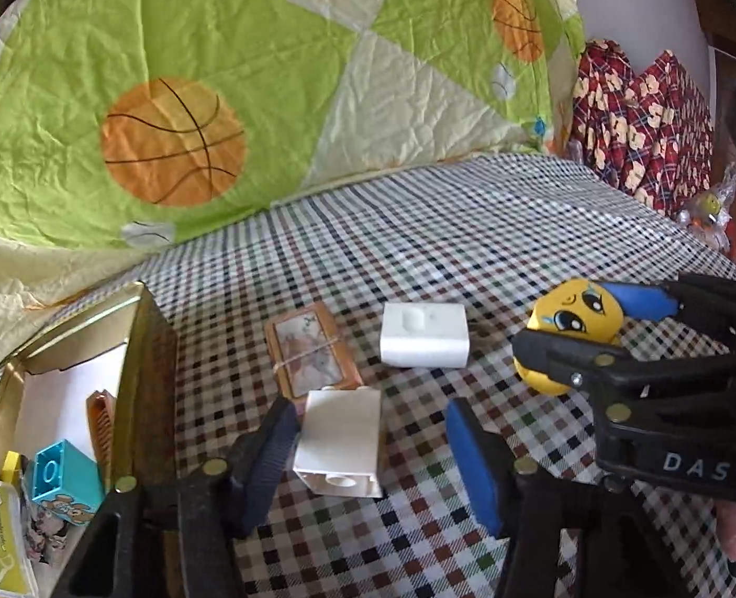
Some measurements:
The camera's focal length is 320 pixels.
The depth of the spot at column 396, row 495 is 4.7 inches.
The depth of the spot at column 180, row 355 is 8.0 inches.
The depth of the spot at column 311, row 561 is 3.8 inches.
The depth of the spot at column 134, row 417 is 4.6 inches.
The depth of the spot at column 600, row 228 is 11.1 inches.
